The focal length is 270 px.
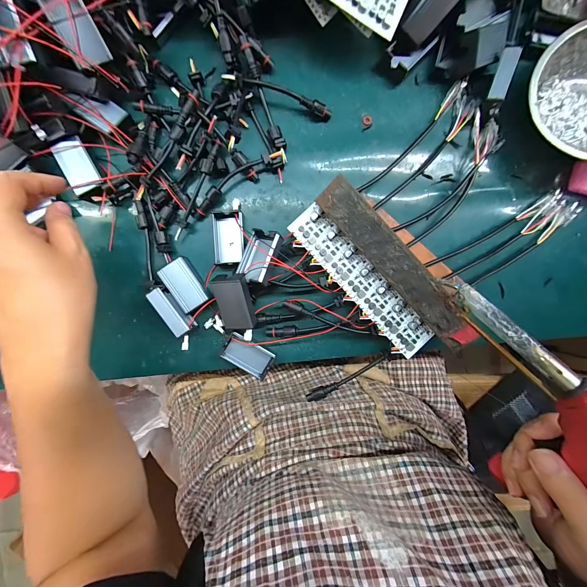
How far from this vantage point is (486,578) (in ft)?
0.57

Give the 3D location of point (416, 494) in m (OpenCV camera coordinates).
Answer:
(0.101, 0.166, 0.220)

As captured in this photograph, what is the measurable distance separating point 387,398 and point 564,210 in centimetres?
27.0

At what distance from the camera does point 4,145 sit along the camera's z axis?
0.23m

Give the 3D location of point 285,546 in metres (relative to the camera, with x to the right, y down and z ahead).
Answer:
(-0.005, 0.171, 0.180)

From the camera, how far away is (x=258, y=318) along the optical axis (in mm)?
266

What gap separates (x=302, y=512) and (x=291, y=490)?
20mm

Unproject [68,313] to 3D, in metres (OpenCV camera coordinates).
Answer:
(-0.153, 0.014, 0.181)

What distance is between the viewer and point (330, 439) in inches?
11.01

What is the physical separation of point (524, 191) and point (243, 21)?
320mm

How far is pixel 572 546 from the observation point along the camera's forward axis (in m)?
0.18

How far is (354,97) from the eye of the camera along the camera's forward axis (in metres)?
0.27

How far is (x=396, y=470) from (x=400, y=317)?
0.14 metres

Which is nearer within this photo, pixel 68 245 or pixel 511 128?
pixel 68 245

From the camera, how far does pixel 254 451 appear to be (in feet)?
0.96

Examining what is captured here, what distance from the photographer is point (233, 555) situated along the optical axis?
18.4 cm

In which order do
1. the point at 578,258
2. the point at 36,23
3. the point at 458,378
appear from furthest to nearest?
the point at 458,378 → the point at 578,258 → the point at 36,23

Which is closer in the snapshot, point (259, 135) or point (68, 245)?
point (68, 245)

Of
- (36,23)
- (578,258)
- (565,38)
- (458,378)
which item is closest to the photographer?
(36,23)

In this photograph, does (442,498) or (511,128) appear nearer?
(442,498)

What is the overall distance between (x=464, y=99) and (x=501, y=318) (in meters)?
0.23

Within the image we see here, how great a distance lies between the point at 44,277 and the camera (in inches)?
6.86

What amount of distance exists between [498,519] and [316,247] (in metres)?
0.26
